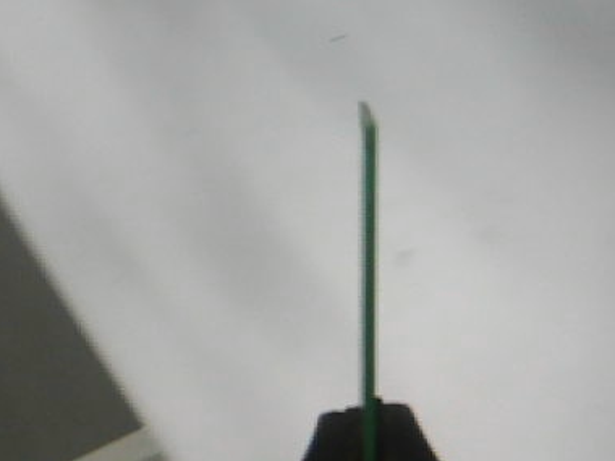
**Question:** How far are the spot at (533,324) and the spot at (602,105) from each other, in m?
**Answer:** approximately 0.074m

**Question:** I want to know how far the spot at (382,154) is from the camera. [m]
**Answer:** approximately 0.282m

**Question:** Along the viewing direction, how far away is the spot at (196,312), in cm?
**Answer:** approximately 29.7cm

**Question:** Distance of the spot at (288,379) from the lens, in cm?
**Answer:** approximately 27.6cm

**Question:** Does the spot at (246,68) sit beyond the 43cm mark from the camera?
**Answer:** no

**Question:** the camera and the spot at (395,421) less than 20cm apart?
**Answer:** yes

